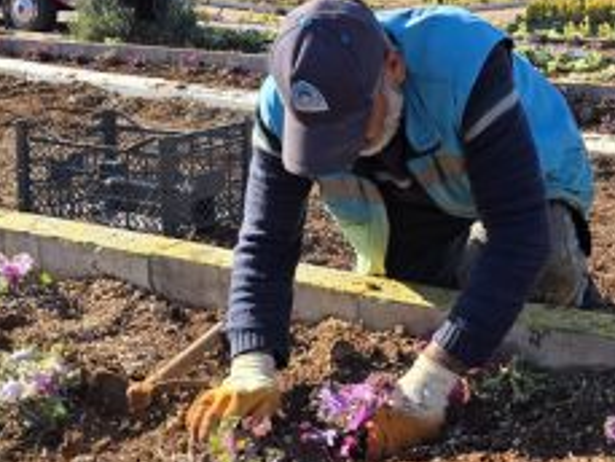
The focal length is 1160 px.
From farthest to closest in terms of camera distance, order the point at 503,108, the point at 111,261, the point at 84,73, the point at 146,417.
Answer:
1. the point at 84,73
2. the point at 111,261
3. the point at 146,417
4. the point at 503,108

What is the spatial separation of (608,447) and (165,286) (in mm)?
1513

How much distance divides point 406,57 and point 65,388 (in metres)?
1.09

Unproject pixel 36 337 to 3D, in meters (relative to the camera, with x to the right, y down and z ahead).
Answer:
(-0.72, 0.28, 3.16)

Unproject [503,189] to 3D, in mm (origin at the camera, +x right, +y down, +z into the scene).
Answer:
(376, -80, 2197)

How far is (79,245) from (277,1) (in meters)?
20.1

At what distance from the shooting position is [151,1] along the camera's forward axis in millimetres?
10135

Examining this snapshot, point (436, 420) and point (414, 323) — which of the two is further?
point (414, 323)

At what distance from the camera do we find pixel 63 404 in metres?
2.64

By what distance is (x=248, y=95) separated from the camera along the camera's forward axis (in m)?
7.10

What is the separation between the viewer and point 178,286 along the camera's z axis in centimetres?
331

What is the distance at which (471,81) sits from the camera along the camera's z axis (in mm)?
2200

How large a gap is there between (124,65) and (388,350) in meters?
6.64

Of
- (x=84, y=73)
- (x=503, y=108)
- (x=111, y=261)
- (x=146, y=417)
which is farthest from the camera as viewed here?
(x=84, y=73)

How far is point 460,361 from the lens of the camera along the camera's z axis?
7.14ft

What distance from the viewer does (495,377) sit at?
2580 millimetres

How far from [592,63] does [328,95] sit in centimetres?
705

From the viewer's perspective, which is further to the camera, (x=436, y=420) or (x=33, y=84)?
(x=33, y=84)

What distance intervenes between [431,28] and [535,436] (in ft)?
2.77

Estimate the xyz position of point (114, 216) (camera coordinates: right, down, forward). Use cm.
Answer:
(-71, -6, 433)

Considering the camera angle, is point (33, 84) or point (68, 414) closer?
point (68, 414)

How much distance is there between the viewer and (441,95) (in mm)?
2236

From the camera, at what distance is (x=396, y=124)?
2255mm
